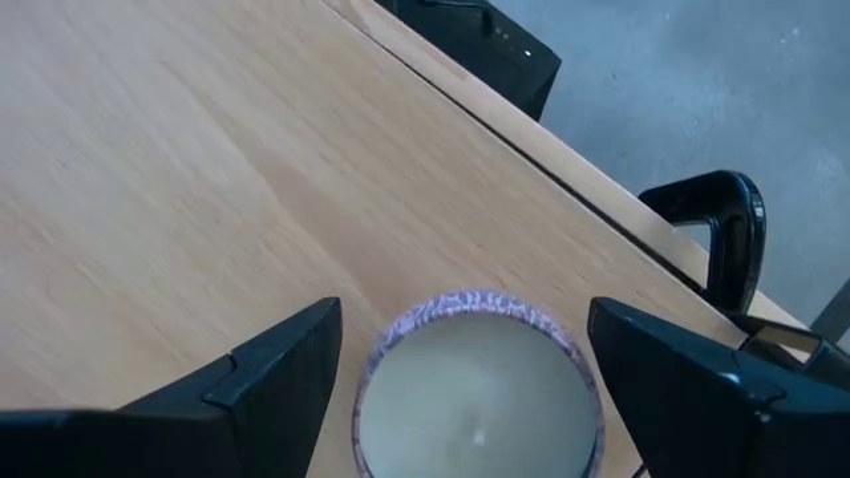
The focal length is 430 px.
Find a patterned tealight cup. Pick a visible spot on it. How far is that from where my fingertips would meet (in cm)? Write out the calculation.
Where the fingertips would meet: at (474, 312), depth ≈ 10.9 cm
Patterned tealight cup: at (476, 404), depth ≈ 10.2 cm
Forward = object depth - fingertip depth = 10.2 - 10.9 = -0.7 cm
Right of the fingertips ≈ 0.0 cm
Down from the fingertips ≈ 2.1 cm
Distance = √(forward² + right² + down²) = √((-0.7)² + 0.0² + 2.1²) = 2.2 cm
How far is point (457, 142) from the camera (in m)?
0.136
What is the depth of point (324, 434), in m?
0.136
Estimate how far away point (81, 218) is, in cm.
14.3
